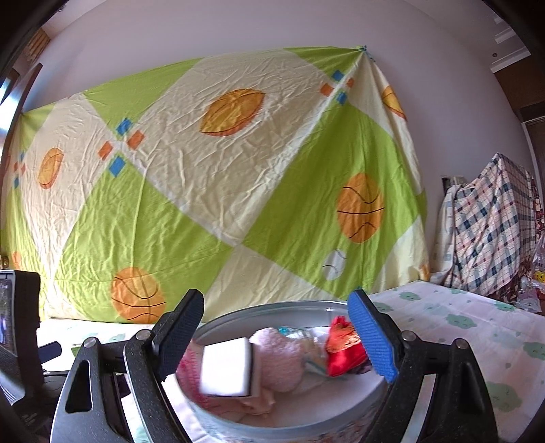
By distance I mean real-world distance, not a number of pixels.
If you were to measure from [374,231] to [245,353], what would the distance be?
0.428m

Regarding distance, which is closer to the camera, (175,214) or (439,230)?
(175,214)

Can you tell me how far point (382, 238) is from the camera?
0.477 metres

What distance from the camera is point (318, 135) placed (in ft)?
1.402

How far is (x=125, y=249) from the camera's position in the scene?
36.6 centimetres

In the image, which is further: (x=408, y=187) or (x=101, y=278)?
(x=408, y=187)

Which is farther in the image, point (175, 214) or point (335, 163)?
point (335, 163)

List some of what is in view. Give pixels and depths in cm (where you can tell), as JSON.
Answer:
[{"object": "plaid cloth", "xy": [491, 224]}, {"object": "sponge block", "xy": [226, 366], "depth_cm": 16.2}, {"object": "red pouch", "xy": [342, 351], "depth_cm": 18.9}]

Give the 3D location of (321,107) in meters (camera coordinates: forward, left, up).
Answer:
(0.435, -0.114, 0.310)

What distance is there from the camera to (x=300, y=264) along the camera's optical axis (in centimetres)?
46.2

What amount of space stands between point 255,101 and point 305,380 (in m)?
0.522

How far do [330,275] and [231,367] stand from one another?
1.146 feet

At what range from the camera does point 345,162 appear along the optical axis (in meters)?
0.464

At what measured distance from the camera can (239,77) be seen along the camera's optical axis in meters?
0.397

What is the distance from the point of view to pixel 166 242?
38.4cm

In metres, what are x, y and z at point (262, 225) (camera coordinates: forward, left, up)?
(0.430, 0.026, 0.018)

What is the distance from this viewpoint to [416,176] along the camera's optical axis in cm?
46.1

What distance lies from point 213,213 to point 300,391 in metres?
0.343
